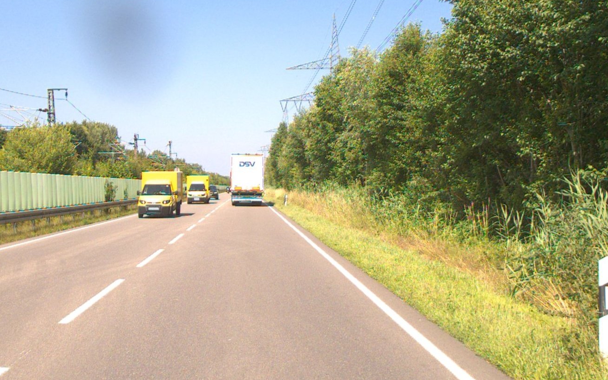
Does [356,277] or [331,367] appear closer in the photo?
[331,367]

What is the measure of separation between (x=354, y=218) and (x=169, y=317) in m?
19.6

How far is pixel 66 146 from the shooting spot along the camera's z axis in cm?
3986

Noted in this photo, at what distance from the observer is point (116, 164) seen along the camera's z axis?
198 feet

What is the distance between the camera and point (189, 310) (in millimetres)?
9328

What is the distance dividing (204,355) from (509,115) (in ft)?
43.7

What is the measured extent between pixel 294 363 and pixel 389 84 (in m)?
24.8

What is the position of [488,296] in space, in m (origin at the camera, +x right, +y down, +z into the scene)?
(2.54, 1.40, 10.55)

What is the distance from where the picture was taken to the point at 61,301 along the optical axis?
386 inches

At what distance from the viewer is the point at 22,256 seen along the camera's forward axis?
16.1 m

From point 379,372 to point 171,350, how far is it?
200 centimetres

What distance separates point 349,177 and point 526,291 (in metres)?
37.0

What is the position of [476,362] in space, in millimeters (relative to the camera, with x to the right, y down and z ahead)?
(1538, 1465, 6815)

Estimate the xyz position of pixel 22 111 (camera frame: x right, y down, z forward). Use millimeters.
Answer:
(-24228, -6481, 63396)

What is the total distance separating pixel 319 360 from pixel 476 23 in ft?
44.4

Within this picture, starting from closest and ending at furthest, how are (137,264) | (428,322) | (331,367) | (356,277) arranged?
(331,367) < (428,322) < (356,277) < (137,264)

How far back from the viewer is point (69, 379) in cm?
589

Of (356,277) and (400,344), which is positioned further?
(356,277)

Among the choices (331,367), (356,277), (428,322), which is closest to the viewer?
(331,367)

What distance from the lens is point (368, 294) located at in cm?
1089

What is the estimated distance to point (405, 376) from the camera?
6.21 metres

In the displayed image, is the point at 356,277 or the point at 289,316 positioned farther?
the point at 356,277

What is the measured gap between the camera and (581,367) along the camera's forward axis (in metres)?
6.16
